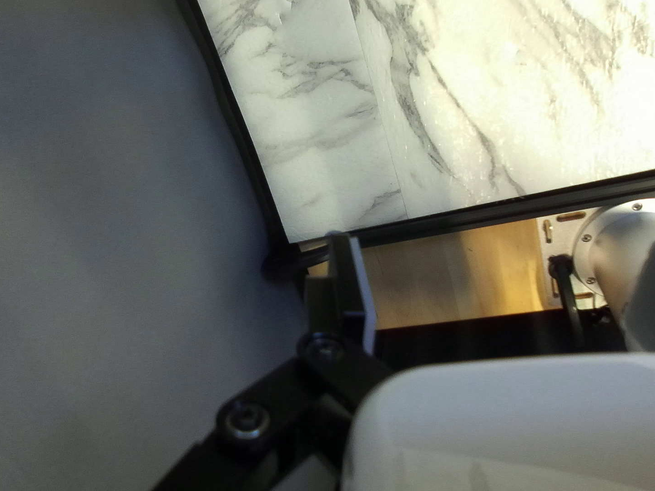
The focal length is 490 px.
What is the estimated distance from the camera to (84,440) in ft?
1.08

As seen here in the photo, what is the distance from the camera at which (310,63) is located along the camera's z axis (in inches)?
21.11

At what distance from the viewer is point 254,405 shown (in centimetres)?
9.3

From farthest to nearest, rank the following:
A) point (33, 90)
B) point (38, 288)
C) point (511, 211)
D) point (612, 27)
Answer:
point (511, 211) > point (612, 27) > point (33, 90) > point (38, 288)

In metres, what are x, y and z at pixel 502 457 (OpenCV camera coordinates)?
(0.022, 0.027, 0.065)

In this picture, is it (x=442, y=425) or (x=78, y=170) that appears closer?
(x=442, y=425)

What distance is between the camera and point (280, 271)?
0.63 m

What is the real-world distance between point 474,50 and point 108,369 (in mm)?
446

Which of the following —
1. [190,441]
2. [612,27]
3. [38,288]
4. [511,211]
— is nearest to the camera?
[38,288]

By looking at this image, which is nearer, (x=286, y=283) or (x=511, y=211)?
(x=511, y=211)

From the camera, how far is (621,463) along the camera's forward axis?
2.54 inches

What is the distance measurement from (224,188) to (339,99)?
0.17 meters

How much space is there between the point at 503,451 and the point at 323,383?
0.04 metres

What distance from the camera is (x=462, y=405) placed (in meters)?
0.07

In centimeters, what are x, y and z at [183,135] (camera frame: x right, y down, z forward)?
(-15.2, -11.7, 51.3)

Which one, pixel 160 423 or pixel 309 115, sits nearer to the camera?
pixel 160 423

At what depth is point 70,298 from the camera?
339 millimetres

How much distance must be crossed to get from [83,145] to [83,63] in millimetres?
73

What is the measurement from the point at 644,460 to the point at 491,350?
23.59 inches

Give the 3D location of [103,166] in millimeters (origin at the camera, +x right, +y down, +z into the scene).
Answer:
(-185, -65, 394)

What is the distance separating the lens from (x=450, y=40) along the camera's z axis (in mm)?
502

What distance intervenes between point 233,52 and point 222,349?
0.33 m

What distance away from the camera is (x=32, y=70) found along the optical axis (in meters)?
0.34
